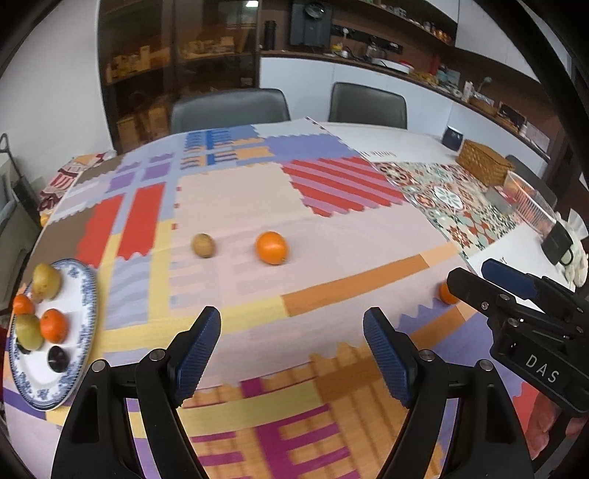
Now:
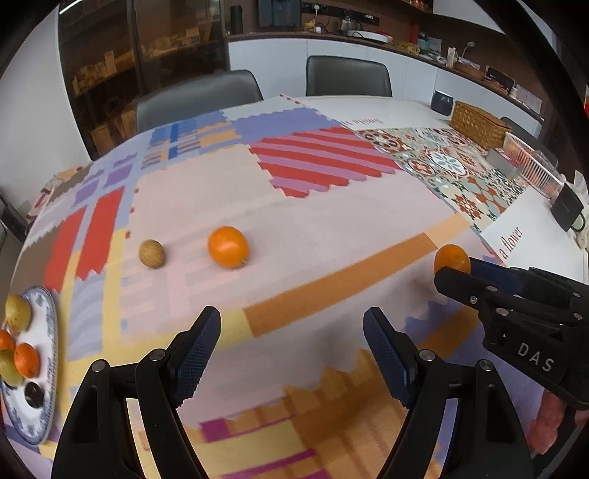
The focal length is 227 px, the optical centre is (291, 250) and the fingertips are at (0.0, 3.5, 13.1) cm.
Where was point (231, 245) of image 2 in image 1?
[276, 246]
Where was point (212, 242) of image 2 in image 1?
[261, 242]
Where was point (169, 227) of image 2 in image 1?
[215, 225]
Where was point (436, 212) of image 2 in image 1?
[431, 239]
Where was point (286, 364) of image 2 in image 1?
[312, 338]
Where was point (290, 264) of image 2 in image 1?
[317, 266]
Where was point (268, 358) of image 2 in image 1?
[298, 332]
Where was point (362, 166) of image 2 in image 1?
[376, 195]
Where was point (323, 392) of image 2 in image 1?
[338, 360]
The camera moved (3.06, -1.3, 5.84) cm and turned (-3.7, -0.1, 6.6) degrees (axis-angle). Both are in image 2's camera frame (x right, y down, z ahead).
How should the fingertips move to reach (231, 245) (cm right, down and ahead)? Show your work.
In image 1: (276, 246)
Lens distortion: small
Without the rotation = (276, 246) rotated by (3.7, 0.1, -6.6) degrees = (275, 233)
Shift in x = 275 - 231 = 44 px
Pixels from centre = 275 - 291 = -16 px
Depth = (focal length · move right - pixels from centre · move ahead) / shift = (227 · 3.06 - (-16) · 5.84) / 44 = (694.62 - (-93.44)) / 44 = 788.06 / 44 = 17.9 cm
Right of the camera ≈ -4.9 cm
Down from the camera ≈ -0.4 cm
Offset = (right, down, depth) - fingertips = (-4.9, -0.4, 17.9) - (0.0, 3.5, 13.1) = (-4.9, -3.9, 4.8) cm
Is that point where the fingertips would close? no
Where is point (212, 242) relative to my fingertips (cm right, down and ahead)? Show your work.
In image 1: (261, 242)
Lens distortion: small
Without the rotation = (261, 242) rotated by (3.7, 0.1, -6.6) degrees = (260, 231)
Shift in x = 260 - 212 = 48 px
Pixels from centre = 260 - 291 = -31 px
Depth = (focal length · move right - pixels from centre · move ahead) / shift = (227 · 3.06 - (-31) · 5.84) / 48 = (694.62 - (-181.04)) / 48 = 875.66 / 48 = 18.2 cm
Right of the camera ≈ -6.6 cm
Down from the camera ≈ -0.7 cm
Offset = (right, down, depth) - fingertips = (-6.6, -0.7, 18.2) - (0.0, 3.5, 13.1) = (-6.6, -4.2, 5.1) cm
Is that point where the fingertips would close? no
